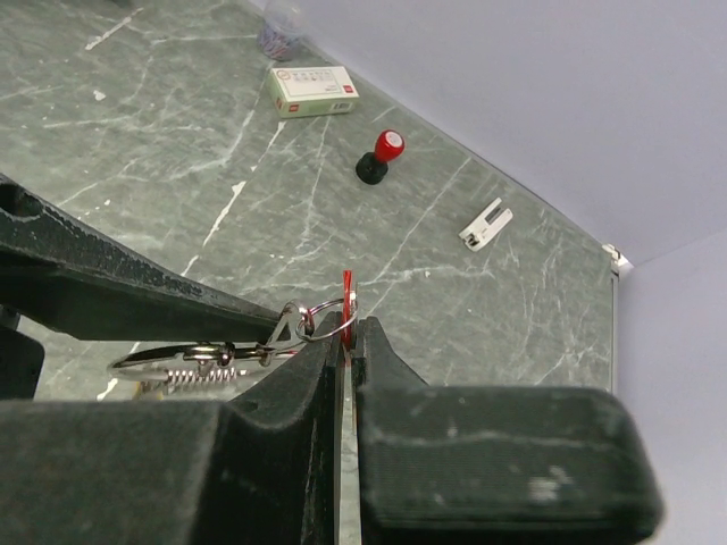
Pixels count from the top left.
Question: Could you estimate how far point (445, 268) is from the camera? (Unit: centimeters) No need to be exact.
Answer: Roughly 62 cm.

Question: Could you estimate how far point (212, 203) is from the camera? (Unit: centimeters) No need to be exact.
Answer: Roughly 50 cm.

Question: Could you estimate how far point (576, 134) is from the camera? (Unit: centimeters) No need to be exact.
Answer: Roughly 67 cm.

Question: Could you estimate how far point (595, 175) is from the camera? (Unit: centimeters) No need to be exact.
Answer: Roughly 72 cm.

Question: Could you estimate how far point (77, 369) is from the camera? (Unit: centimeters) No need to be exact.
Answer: Roughly 38 cm.

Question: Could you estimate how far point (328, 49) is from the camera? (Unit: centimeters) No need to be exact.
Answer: Roughly 69 cm.

